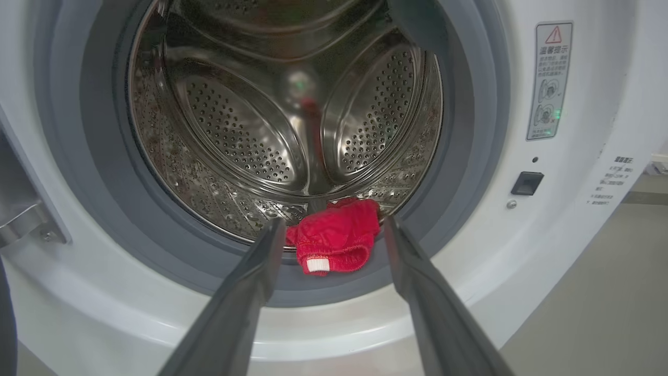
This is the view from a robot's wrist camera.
To reach the white label at pixel [553, 33], the red garment at pixel [332, 235] would have to move horizontally in the image, toward the right.
Seen from the camera, the offset of the red garment at pixel [332, 235] from the white washing machine at pixel [117, 272] is 213 mm right, 27 mm up and 74 mm forward.
The answer for where the white washing machine at pixel [117, 272] is vertically in the image relative to the white label at pixel [553, 33] is down.
Camera depth of the white washing machine at pixel [117, 272] relative to the white label at pixel [553, 33]: farther.
